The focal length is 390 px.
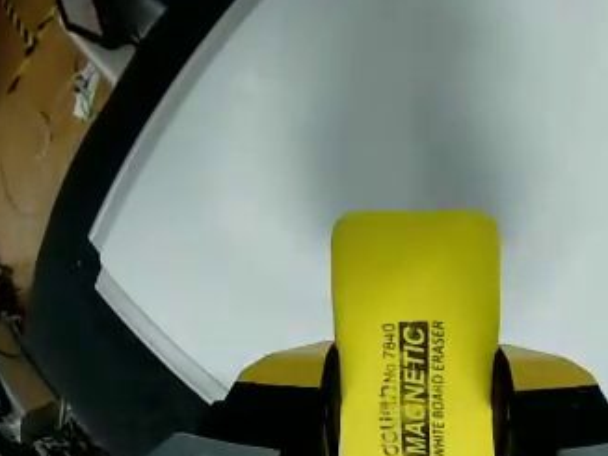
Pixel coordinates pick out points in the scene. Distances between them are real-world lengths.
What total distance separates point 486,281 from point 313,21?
0.553 ft

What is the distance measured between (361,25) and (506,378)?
0.180 m

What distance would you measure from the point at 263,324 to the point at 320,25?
0.529 feet

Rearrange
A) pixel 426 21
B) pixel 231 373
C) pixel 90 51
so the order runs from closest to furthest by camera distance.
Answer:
pixel 426 21
pixel 231 373
pixel 90 51

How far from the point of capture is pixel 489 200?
0.556ft

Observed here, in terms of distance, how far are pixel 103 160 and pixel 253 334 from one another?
0.493 ft

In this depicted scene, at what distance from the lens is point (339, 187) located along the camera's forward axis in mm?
190

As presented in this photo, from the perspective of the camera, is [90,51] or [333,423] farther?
[90,51]

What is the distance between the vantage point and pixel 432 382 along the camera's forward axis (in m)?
0.090

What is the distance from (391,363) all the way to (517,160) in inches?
4.97

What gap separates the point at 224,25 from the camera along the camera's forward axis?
0.692 feet

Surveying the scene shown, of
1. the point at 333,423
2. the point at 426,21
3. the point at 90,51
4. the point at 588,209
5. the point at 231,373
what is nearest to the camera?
the point at 333,423

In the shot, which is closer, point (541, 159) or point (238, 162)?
point (541, 159)

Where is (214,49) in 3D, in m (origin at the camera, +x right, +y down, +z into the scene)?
(-0.058, -0.101, 0.212)

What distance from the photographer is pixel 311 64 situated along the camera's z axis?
7.64 inches

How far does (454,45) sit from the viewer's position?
0.565 feet

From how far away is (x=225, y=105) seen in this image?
0.684 feet

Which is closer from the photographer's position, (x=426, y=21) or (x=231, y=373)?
(x=426, y=21)

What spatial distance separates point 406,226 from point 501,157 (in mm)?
101

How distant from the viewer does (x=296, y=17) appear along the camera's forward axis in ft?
0.646

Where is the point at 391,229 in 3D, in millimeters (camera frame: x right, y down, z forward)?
(22, 1, 99)

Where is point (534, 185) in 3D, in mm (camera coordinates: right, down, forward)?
(109, -19, 163)

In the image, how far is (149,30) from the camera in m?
0.235
